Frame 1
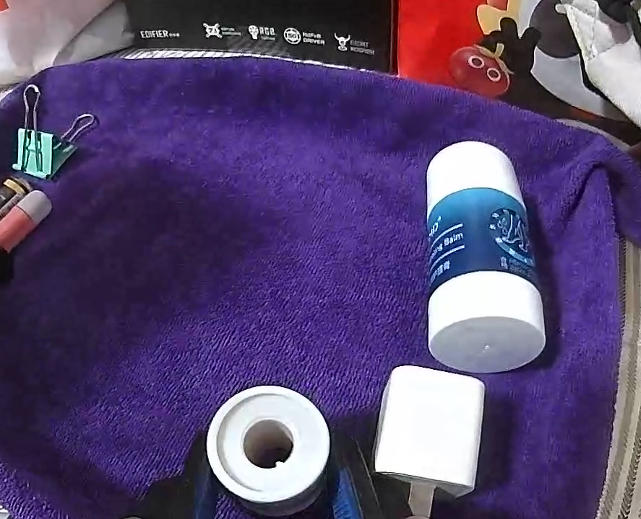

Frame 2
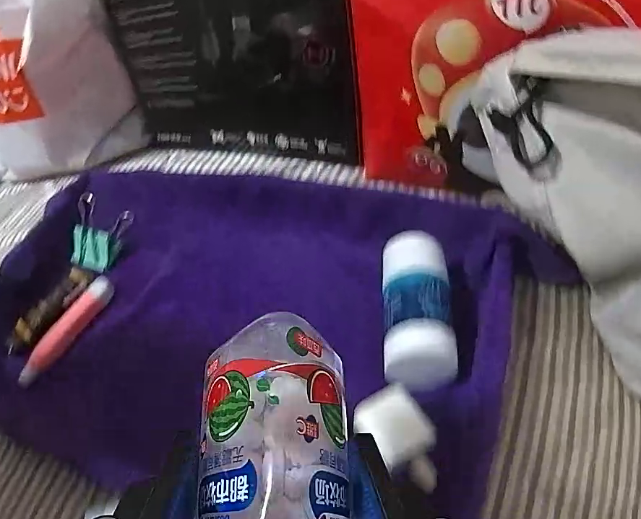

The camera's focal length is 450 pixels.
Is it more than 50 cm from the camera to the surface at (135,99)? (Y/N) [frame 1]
N

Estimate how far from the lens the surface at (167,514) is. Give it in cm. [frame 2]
7.4

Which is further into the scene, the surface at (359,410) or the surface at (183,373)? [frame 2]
surface at (183,373)

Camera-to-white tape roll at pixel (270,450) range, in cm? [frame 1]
10.5

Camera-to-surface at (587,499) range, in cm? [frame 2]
16.5

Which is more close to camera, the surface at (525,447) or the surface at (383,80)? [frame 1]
surface at (525,447)

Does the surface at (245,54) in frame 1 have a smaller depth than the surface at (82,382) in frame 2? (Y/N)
N

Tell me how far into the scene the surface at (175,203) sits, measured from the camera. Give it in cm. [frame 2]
32.0

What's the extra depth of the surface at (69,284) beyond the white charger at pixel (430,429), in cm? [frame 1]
6.7

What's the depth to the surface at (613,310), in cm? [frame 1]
11.2

